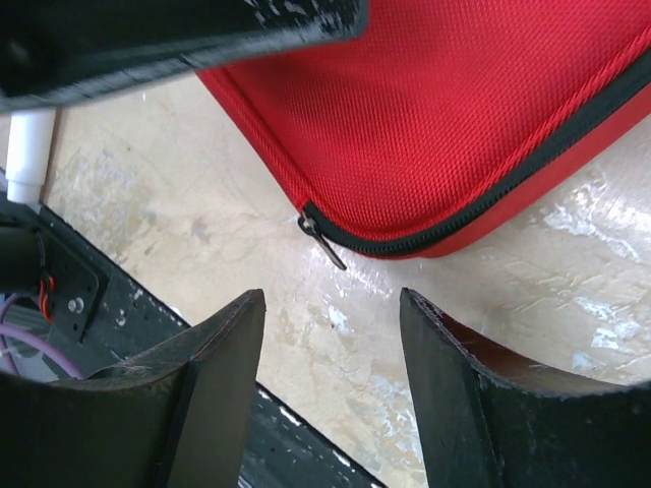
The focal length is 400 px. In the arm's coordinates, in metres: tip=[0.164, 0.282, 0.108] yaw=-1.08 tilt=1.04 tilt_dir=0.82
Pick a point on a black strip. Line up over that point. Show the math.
Black strip: at (634, 78)
Going straight down, the gripper lands at: (409, 292)
Error right in the picture ~ 0.096 m
Error up in the picture ~ 0.063 m
Picture right, in the arm's axes = (cos(yaw), sin(yaw)) = (cos(-1.08), sin(-1.08)) = (0.471, -0.882)
Picture up, in the arm's axes = (-sin(yaw), cos(yaw)) = (0.882, 0.471)
Move = error right * picture right + error up * picture up = 0.096 * (0.471, -0.882) + 0.063 * (0.882, 0.471) = (0.101, -0.055) m
Goal = tip + move = (0.164, 0.282) + (0.101, -0.055) = (0.265, 0.227) m
Distance to move = sqrt(0.101**2 + (-0.055)**2) = 0.115 m
Lined up already (within 0.02 m)? 0.115 >= 0.02, so no
